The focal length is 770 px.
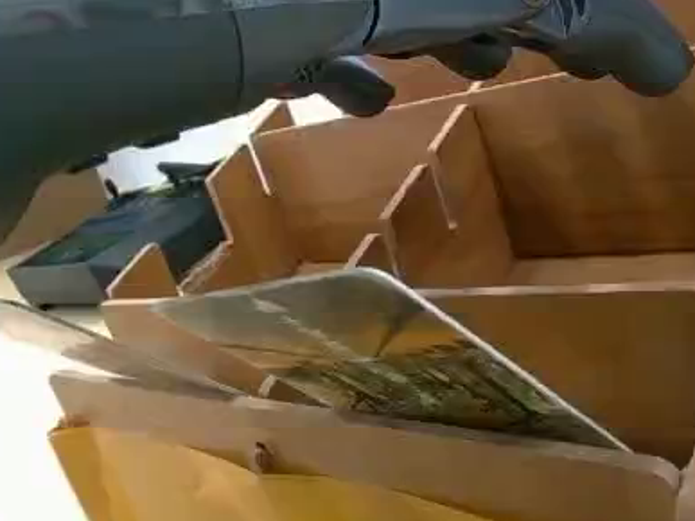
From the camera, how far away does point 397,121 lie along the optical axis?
22.9 centimetres

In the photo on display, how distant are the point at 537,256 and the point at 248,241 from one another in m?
0.10

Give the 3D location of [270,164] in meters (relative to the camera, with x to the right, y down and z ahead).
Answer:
(-0.025, -0.033, 0.273)

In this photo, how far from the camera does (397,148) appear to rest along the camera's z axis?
0.766ft

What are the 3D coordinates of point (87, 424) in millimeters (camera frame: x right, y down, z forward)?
(-69, 45, 226)

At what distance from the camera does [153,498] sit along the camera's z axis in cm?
21.6

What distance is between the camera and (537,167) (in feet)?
0.67

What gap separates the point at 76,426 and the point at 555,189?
0.15 metres

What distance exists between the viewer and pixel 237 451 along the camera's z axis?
0.562 feet

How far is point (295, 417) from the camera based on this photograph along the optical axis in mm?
149

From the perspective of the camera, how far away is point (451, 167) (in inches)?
7.95

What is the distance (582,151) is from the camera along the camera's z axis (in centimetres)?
19.1

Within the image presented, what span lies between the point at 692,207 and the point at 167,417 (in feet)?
0.44

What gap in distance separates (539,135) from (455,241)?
1.41 inches

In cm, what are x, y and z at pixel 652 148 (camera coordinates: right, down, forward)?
(7.4, -2.8, 17.8)

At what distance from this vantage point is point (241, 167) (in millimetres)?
271
